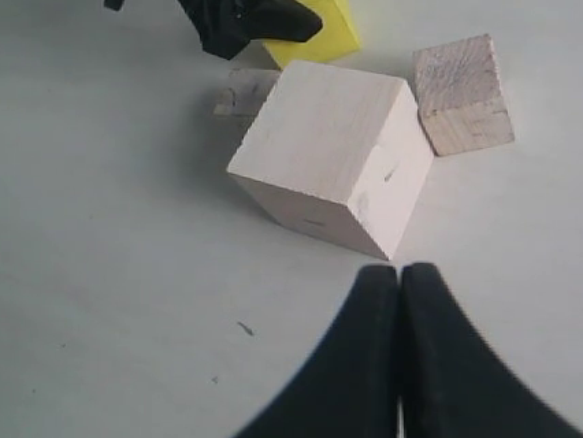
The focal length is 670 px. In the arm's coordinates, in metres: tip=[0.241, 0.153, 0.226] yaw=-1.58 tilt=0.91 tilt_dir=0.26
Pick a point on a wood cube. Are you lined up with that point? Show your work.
Wood cube: at (333, 156)
Spot straight below the gripper: (547, 436)
Error right in the image ≈ -0.090 m
Error up in the image ≈ 0.130 m
Image right, in the arm's axes = (cos(yaw), sin(yaw)) = (cos(-1.58), sin(-1.58)) = (-0.009, -1.000)
Image up, in the arm's axes = (-sin(yaw), cos(yaw)) = (1.000, -0.009)
Move = error right × image right + error up × image up = -0.090 × (-0.009, -1.000) + 0.130 × (1.000, -0.009) = (0.131, 0.089) m
Target = tip + move = (0.241, 0.153) + (0.131, 0.089) = (0.372, 0.242) m
Distance to move = √(0.131² + 0.089²) = 0.158 m
Lined up (within 0.02 m)? 0.158 ≥ 0.02, so no
